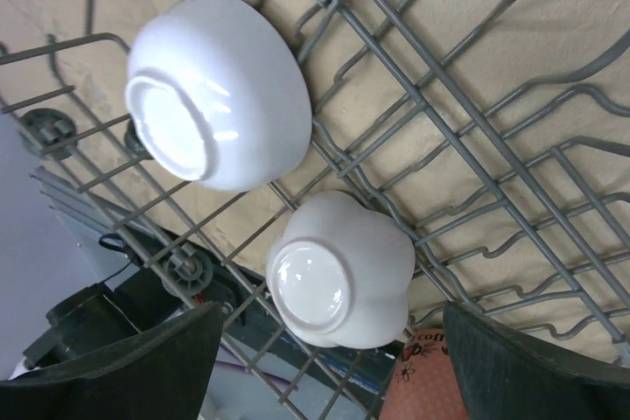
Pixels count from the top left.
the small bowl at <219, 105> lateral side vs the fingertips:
Left
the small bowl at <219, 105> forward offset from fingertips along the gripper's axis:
7.9 centimeters
